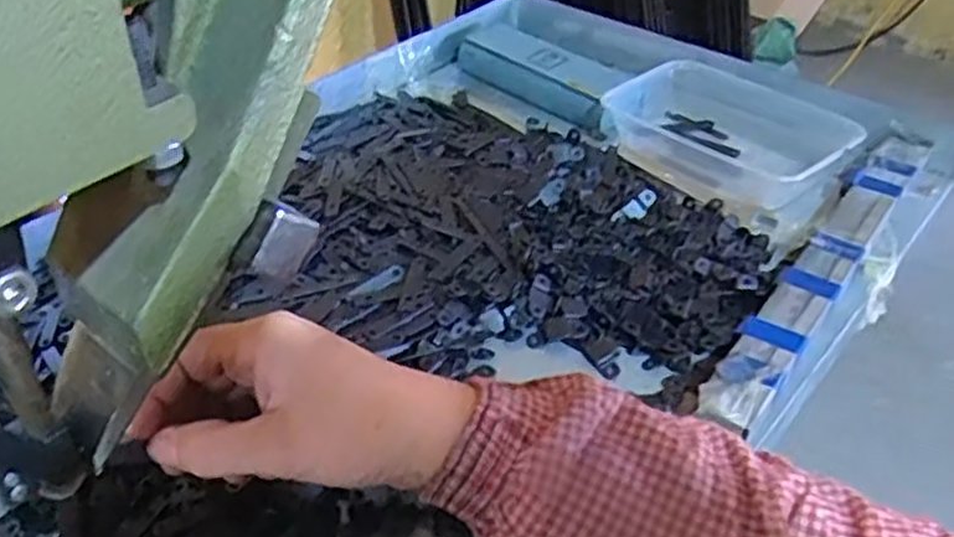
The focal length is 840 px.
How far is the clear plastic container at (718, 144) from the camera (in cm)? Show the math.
Endpoints: (609, 90), (830, 170)
Actual size ≈ 17.8 cm
Apparent size = √((830 − 609)² + (170 − 90)²) = 235 px
Depth = focal length × actual size ÷ apparent size = 840 × 17.8 ÷ 235 = 63.6 cm
